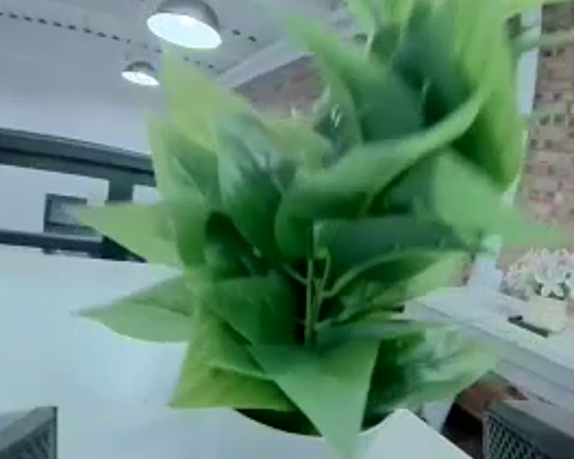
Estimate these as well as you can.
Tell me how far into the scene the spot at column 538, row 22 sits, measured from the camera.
46.7 inches
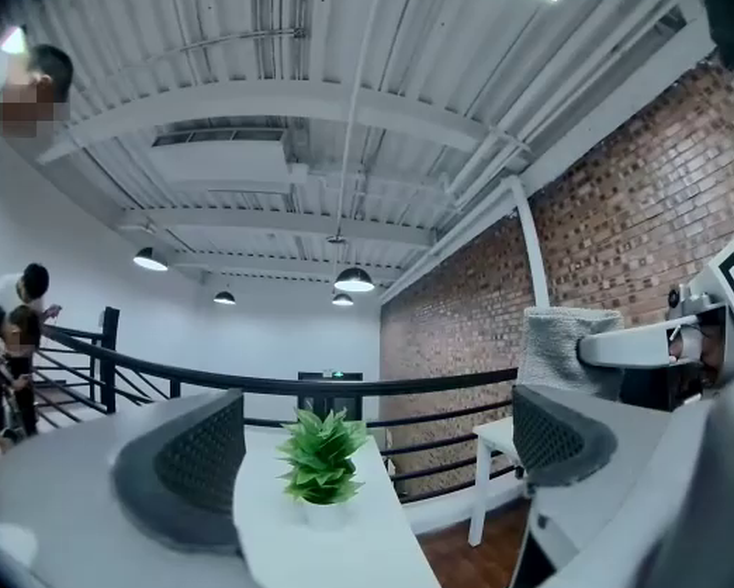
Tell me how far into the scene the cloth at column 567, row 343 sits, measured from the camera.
5.0 inches
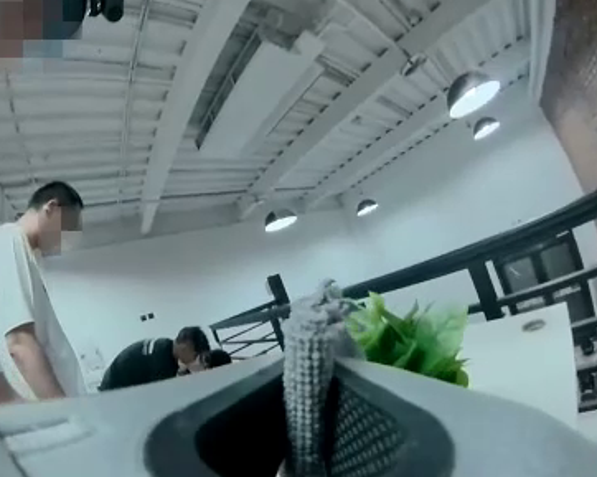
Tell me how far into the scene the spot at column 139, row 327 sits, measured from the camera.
134.3 inches
